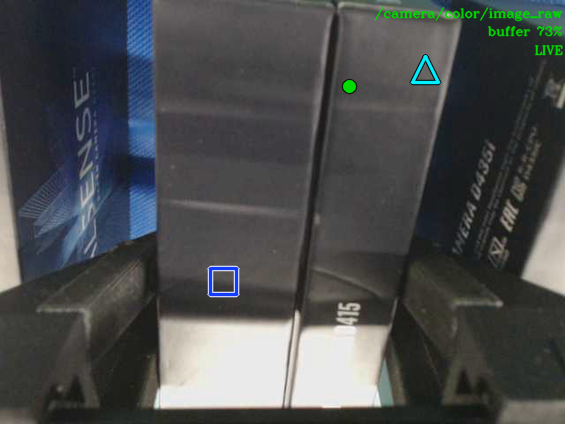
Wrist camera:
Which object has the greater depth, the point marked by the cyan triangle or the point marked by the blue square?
The point marked by the blue square.

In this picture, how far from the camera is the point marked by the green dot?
About 4 in.

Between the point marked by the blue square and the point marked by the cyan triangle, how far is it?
About 2 in.

